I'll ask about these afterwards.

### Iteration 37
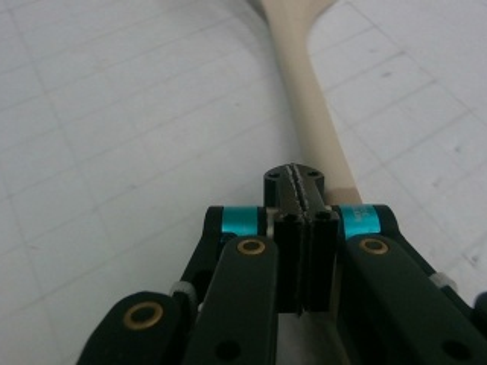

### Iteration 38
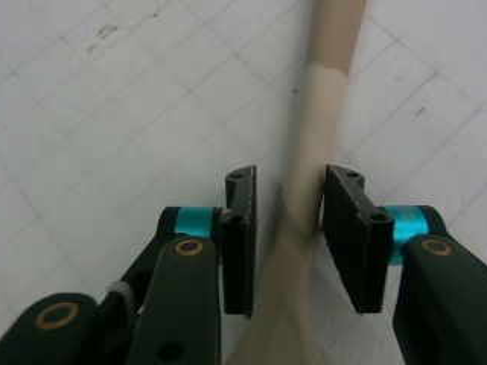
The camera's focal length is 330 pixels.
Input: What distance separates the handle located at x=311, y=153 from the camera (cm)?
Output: 10.2 centimetres
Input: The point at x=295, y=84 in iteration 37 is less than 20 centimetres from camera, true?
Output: yes
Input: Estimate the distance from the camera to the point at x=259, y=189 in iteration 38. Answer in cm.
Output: 11.4 centimetres
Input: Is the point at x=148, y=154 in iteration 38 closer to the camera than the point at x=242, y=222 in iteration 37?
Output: no
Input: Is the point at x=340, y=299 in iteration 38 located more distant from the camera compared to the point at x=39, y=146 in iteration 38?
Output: no
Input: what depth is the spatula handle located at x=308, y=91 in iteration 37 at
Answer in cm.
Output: 13.2 centimetres
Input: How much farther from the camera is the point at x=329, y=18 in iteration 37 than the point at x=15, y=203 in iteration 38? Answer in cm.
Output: 3.1 centimetres
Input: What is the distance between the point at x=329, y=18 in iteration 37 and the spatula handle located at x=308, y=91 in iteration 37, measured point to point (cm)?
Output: 4.9 centimetres
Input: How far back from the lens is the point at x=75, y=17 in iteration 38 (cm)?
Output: 14.2 centimetres
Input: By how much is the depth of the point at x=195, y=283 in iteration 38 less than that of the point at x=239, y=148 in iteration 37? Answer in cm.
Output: 6.5 centimetres
